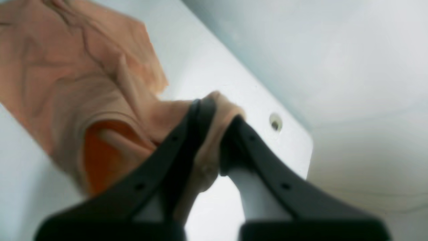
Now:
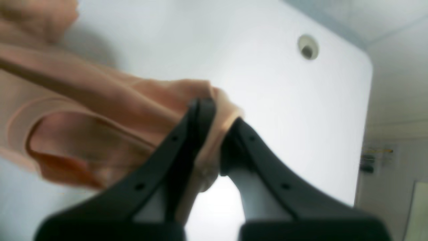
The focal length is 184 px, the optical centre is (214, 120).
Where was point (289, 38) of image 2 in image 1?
[265, 113]
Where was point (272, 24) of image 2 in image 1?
[255, 100]
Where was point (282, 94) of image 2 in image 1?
hidden
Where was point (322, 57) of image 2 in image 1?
[284, 131]
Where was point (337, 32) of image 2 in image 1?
[295, 115]
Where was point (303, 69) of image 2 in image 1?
[270, 137]
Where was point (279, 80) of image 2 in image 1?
hidden
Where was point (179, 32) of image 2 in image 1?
[192, 90]
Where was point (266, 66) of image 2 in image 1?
hidden
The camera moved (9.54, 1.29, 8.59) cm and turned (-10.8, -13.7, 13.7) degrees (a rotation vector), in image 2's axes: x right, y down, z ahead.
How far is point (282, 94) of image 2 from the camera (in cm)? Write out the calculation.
In image 1: hidden, so can't triangulate
Estimated depth ≈ 42.7 cm
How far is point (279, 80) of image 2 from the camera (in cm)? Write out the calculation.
In image 1: hidden, so can't triangulate
Estimated depth ≈ 42.9 cm
